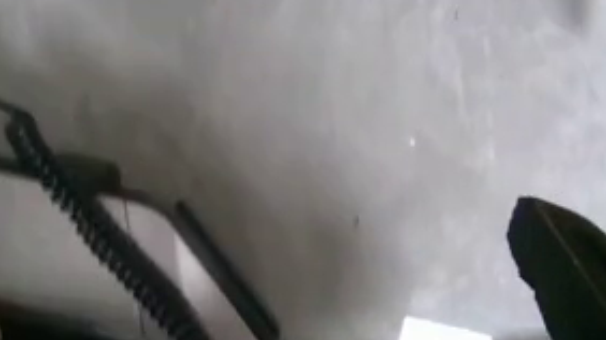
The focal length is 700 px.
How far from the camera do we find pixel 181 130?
68.7 centimetres

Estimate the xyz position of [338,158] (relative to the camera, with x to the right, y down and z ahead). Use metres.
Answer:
(0.031, -0.010, 0.689)

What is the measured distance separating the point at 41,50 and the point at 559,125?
49.7cm

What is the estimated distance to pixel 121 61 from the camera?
687 mm

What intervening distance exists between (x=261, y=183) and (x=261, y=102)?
7.8 centimetres

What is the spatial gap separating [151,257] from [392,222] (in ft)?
0.957

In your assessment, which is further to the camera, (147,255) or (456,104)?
(456,104)

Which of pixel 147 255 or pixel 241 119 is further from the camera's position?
pixel 241 119

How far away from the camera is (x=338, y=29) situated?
0.684 metres

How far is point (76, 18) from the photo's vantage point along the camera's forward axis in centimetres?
68.7

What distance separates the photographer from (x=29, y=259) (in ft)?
1.501

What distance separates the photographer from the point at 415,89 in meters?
0.685

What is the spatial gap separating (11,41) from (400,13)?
0.381 metres

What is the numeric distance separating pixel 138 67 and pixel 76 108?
7.5cm

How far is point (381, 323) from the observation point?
695 millimetres

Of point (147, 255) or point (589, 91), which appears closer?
point (147, 255)

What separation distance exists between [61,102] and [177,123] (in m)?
0.121

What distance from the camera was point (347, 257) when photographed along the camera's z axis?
693mm

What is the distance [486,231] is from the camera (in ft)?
2.254

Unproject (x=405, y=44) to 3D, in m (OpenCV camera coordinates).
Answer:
(0.090, -0.115, 0.684)

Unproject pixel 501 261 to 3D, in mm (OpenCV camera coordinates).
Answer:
(182, 87, 687)
